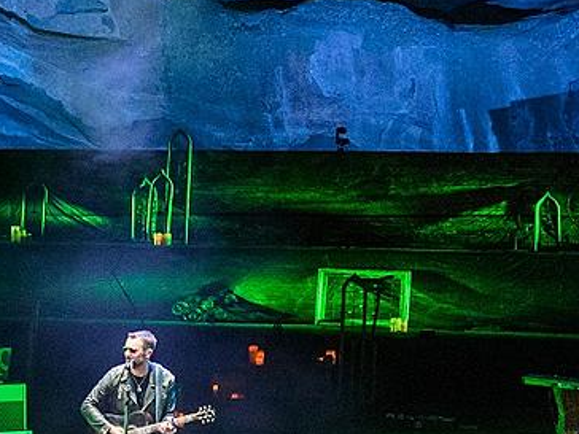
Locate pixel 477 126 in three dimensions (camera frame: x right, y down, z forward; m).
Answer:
(3.00, -1.45, 25.36)

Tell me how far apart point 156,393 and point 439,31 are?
15737mm

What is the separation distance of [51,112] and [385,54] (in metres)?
5.73

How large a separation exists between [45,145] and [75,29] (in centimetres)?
206

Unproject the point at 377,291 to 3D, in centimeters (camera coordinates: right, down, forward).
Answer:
(101, 87, 1810)

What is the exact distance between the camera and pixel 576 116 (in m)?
24.8

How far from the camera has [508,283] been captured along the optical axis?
18.5 metres

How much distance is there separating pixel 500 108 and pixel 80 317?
915 centimetres

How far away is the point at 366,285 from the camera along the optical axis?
59.5 feet

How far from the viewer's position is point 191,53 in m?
26.2

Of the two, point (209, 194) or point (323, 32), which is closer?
point (209, 194)

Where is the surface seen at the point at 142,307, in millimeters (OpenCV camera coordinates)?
(-1794, 1107, 18888)

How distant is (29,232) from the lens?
19681mm

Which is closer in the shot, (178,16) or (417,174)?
(417,174)

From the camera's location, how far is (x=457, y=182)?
1913 centimetres

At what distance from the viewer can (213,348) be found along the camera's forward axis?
60.4 feet

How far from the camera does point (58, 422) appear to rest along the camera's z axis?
57.4 ft

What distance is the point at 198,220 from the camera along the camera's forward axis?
776 inches

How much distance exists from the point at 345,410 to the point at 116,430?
24.4 ft

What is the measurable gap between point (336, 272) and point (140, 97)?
28.6 feet
